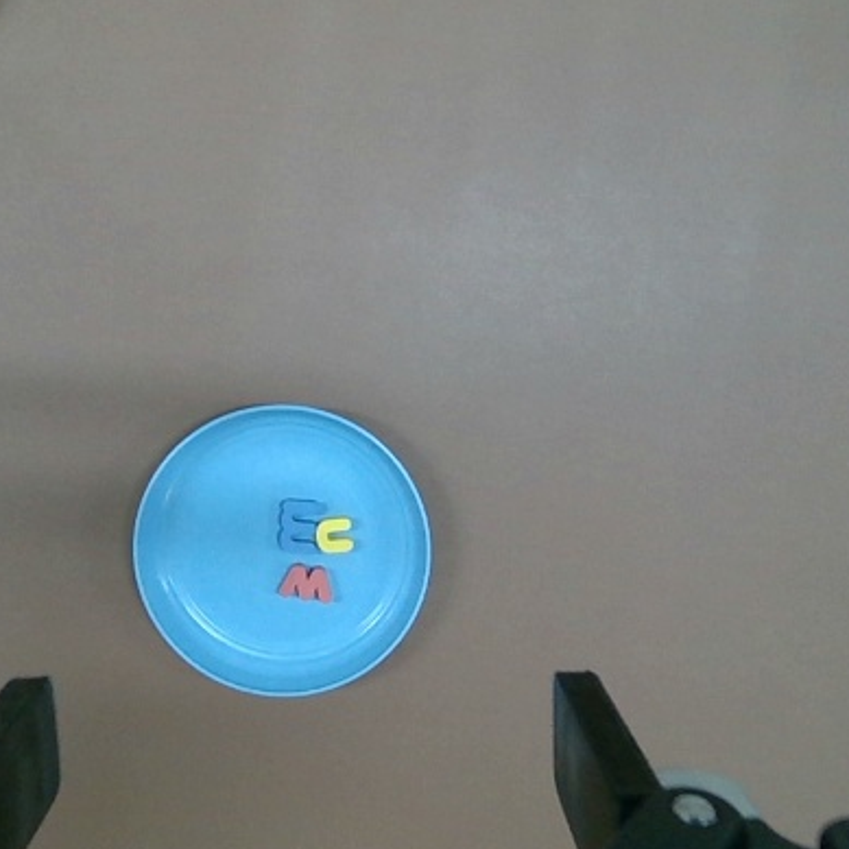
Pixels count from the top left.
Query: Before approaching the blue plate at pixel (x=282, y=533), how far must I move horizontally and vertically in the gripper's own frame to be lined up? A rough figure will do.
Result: Left: 40 mm; down: 93 mm
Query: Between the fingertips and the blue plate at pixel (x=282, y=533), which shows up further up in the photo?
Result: The blue plate at pixel (x=282, y=533)
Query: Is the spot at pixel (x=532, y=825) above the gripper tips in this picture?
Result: No
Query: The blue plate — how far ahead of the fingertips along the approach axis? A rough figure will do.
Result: 404 mm
